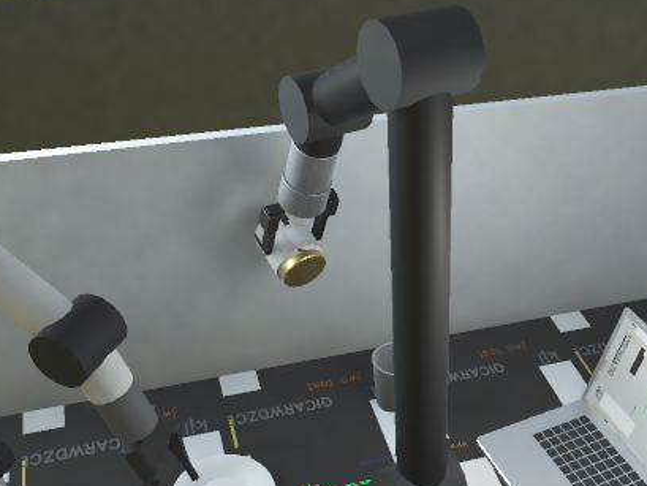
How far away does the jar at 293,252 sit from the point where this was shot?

134 cm

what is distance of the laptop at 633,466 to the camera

133 cm

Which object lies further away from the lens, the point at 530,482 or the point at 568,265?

the point at 568,265

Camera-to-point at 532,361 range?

154 cm

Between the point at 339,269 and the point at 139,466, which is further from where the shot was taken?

the point at 339,269

